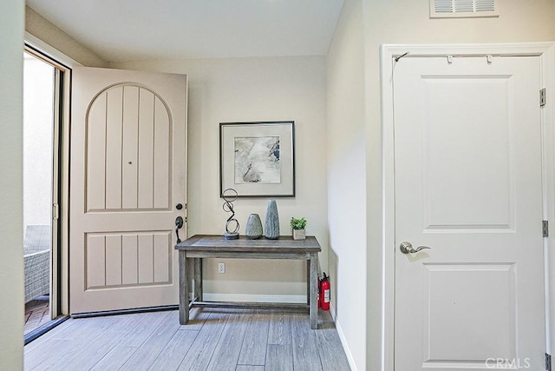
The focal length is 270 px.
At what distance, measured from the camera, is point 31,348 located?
2.09 metres

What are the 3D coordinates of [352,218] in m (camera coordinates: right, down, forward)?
(0.52, 0.23, 1.85)

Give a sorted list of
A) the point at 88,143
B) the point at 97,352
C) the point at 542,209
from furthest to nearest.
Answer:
the point at 88,143 → the point at 97,352 → the point at 542,209

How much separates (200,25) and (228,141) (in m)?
1.09

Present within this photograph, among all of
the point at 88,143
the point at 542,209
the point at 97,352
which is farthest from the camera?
the point at 88,143

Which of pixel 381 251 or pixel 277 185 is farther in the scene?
pixel 277 185

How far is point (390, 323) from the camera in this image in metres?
1.53

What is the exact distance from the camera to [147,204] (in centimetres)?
270

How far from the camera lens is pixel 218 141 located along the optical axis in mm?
2934

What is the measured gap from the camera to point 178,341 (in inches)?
86.0

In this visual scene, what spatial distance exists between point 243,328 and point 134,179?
1.78 metres

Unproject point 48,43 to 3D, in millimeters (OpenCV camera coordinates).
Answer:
(-1976, -1218, 2291)

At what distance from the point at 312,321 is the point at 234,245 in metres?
0.96

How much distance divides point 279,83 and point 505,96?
6.46 feet

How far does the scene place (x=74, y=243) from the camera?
2.57 metres

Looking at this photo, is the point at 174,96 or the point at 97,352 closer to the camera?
the point at 97,352

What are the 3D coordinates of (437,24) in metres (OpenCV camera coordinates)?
(0.94, -0.95, 1.57)

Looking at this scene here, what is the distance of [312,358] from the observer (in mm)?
1971

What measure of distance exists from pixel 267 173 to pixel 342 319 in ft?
5.08

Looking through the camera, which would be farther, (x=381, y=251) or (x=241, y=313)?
(x=241, y=313)

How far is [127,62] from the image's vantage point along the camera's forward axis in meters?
3.00

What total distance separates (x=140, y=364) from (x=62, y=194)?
176 centimetres

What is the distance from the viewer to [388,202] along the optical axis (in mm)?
1521
